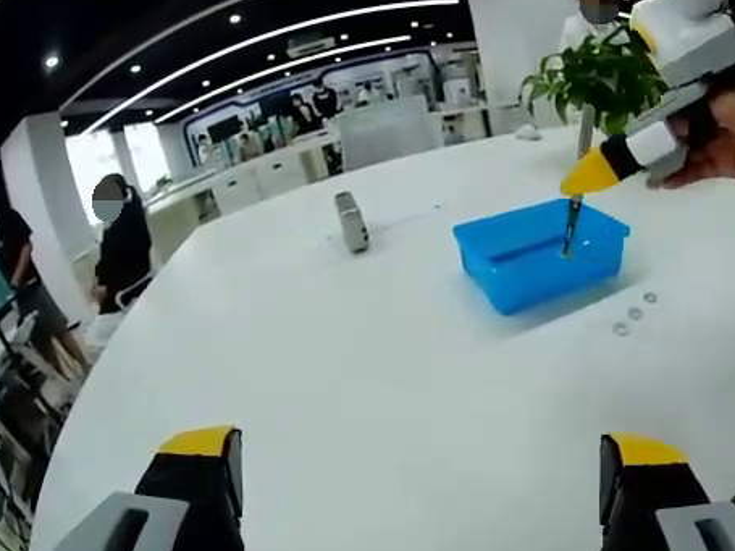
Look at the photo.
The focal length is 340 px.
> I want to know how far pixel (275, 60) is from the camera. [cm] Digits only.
426.4
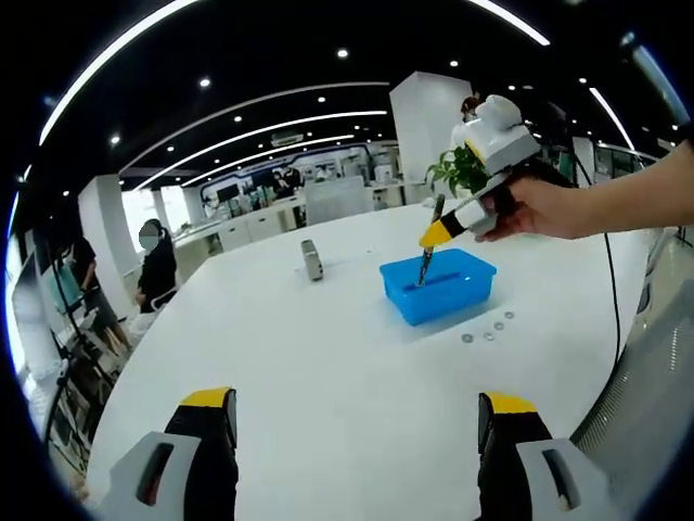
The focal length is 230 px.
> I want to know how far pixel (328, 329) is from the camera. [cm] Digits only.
34.9
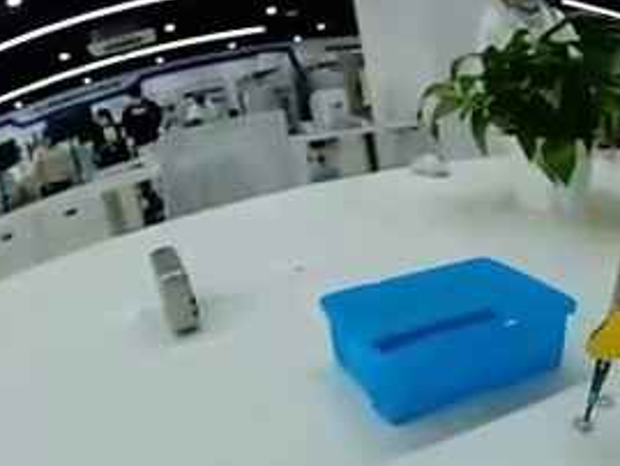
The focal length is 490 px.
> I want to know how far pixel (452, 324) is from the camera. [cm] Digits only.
41.9
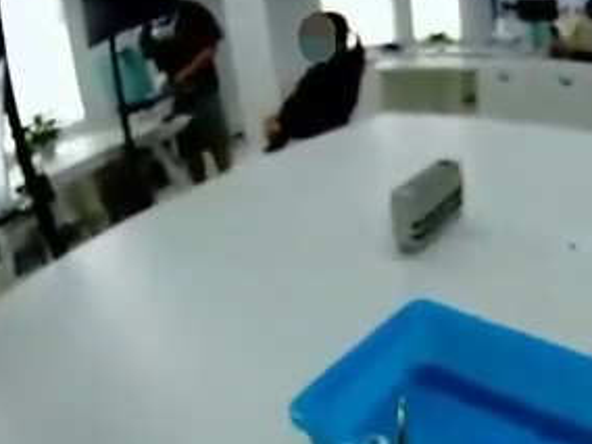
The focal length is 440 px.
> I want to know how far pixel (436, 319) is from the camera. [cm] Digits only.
26.9
